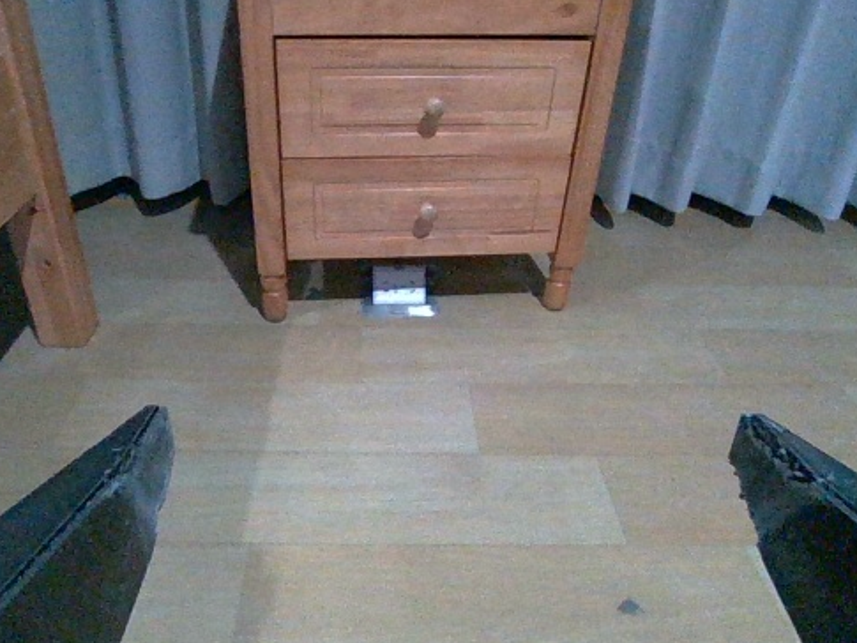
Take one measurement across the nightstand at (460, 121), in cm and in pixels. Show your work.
True size ≈ 44.1 cm
Opposite edges: (248, 121), (606, 121)
Size in pixels = 606 - 248 = 358 px
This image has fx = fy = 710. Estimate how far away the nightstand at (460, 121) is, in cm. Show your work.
Distance = focal length · true size / size in pixels = 710 · 44.1 / 358 = 87.5 cm
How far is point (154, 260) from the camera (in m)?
1.158
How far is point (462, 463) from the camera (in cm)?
79.9
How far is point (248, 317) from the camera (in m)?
1.034
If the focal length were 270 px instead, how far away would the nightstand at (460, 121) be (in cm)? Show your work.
Distance = focal length · true size / size in pixels = 270 · 44.1 / 358 = 33.3 cm
